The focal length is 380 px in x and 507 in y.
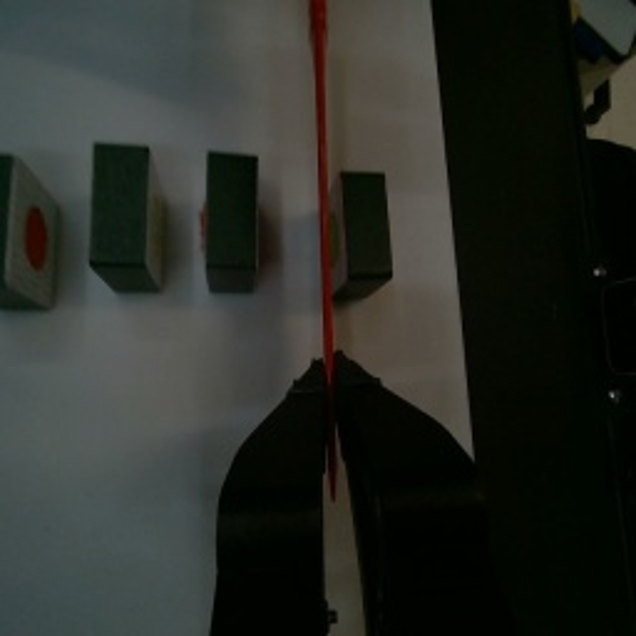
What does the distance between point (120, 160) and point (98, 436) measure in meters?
0.078

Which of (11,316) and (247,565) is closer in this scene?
(247,565)

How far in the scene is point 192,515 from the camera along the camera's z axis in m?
0.148

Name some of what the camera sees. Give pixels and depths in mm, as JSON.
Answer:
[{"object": "white cutting board", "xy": [150, 448], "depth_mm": 147}]

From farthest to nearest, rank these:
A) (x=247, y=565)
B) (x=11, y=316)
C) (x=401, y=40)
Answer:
(x=401, y=40) → (x=11, y=316) → (x=247, y=565)

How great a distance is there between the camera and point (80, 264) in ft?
0.482

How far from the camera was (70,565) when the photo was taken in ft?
0.453

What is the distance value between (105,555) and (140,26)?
159mm

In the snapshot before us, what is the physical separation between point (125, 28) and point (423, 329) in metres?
0.161

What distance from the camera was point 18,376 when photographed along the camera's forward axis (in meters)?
0.140

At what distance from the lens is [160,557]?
144 millimetres

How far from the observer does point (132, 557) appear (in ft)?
0.468

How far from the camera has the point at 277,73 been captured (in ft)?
0.560

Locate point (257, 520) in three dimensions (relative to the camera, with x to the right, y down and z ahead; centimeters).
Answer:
(-1.1, 2.7, 7.1)

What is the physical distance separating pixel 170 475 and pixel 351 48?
0.534 ft

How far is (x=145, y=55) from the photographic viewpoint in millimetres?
159

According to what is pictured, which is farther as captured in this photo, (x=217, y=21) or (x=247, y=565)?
(x=217, y=21)

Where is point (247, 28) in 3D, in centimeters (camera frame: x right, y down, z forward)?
(-3.2, -9.9, 17.0)
